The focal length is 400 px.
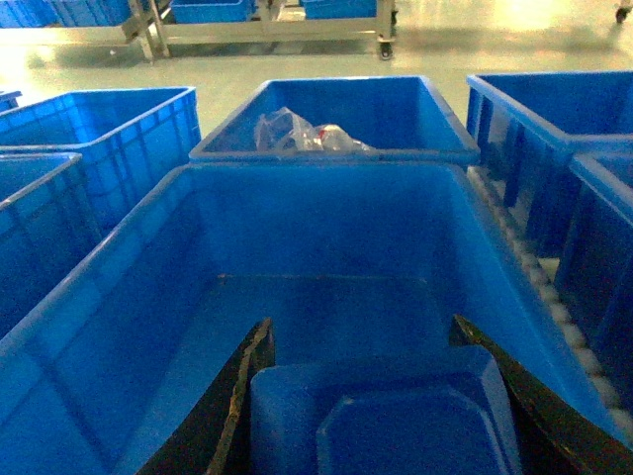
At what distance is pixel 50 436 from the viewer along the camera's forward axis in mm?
249

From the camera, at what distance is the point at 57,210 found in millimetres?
472

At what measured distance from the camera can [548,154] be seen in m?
0.482

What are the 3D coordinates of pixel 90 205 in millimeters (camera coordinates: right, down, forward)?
(-321, -53, 540)

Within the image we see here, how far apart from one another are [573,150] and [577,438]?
1.507 feet

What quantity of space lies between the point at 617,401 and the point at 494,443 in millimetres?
410

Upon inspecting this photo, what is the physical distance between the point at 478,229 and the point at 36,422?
1.093 ft

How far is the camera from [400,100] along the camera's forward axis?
84.3cm

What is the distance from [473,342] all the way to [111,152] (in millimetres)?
639

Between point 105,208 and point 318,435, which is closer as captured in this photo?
point 318,435

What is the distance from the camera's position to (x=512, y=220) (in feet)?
2.019

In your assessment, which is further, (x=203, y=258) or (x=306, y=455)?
(x=203, y=258)

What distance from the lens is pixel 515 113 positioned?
22.39 inches

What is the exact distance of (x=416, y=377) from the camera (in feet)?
0.212

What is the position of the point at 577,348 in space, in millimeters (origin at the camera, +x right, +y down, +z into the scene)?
(270, 113, 423)

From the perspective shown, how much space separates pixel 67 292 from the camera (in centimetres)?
26.8

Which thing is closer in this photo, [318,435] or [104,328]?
[318,435]

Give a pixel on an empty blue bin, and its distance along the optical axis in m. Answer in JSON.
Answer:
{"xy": [120, 298], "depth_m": 0.324}
